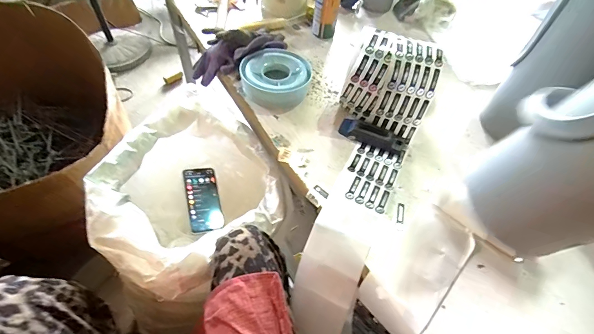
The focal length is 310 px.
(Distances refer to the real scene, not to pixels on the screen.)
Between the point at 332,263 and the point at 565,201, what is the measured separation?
30.6 centimetres

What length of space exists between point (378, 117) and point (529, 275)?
36.3cm

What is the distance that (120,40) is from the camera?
166.0cm

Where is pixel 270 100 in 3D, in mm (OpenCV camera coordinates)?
(-59, -148, 693)

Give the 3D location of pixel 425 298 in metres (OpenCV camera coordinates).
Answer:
(0.186, 0.191, 0.448)

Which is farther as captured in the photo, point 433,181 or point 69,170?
point 69,170

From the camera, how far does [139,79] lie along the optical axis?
1.60 m

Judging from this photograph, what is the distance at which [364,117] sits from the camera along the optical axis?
63.8 centimetres

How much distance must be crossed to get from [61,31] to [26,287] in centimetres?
90.7

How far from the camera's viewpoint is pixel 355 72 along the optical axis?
579mm

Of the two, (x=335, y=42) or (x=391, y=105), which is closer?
(x=391, y=105)

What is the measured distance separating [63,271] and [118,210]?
0.53 metres

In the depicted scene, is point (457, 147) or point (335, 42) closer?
point (457, 147)

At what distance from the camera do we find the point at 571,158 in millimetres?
326

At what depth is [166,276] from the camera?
0.53m

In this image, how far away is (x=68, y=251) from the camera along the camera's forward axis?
2.874 feet

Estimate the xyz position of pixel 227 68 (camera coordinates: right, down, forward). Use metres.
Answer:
(-0.164, -0.233, 0.736)

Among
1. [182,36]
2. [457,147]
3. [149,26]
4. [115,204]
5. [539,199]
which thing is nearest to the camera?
[539,199]

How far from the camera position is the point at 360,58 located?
1.865 feet

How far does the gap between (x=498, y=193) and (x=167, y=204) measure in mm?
613

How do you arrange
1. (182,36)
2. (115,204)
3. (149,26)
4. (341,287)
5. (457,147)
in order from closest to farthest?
1. (341,287)
2. (115,204)
3. (457,147)
4. (182,36)
5. (149,26)

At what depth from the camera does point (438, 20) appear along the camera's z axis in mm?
884

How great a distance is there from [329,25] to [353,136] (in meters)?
0.37
